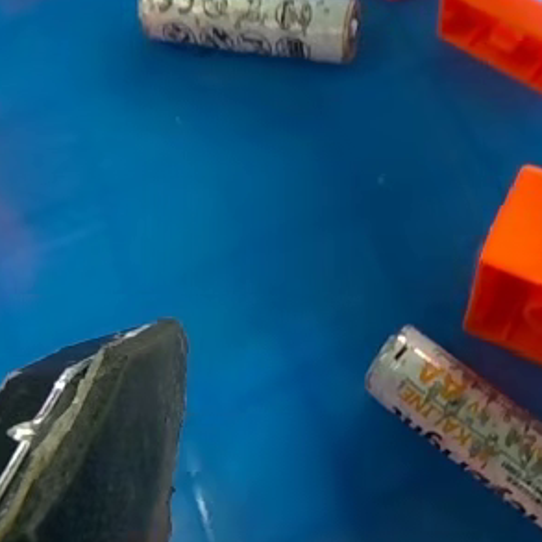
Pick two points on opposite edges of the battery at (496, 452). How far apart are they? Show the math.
True size: about 1.3 cm
Edge pixels: (478, 478), (526, 412)
Apparent size = sqrt((526 - 478)^2 + (478 - 412)^2) = 82 px
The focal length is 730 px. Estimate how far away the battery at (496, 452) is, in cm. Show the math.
Distance from the camera = focal length * true size / apparent size = 730 * 1.3 / 82 = 11.6 cm
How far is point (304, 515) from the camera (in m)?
0.121
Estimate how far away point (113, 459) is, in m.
0.072
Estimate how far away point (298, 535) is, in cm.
11.9
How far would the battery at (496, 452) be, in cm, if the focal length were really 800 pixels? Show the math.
Distance from the camera = focal length * true size / apparent size = 800 * 1.3 / 82 = 12.7 cm
